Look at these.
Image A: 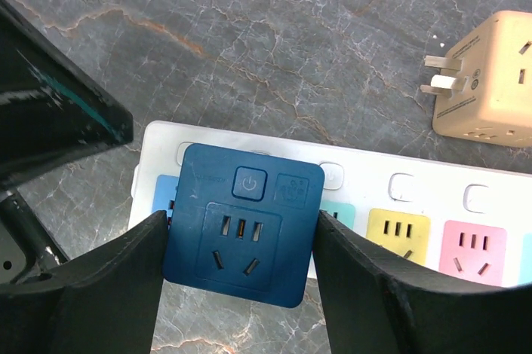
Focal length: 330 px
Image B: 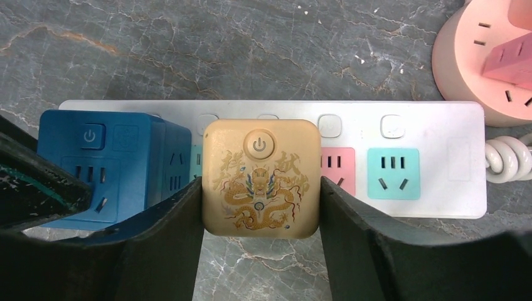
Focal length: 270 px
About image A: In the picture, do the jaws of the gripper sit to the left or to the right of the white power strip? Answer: Left.
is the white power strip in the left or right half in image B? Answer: Right.
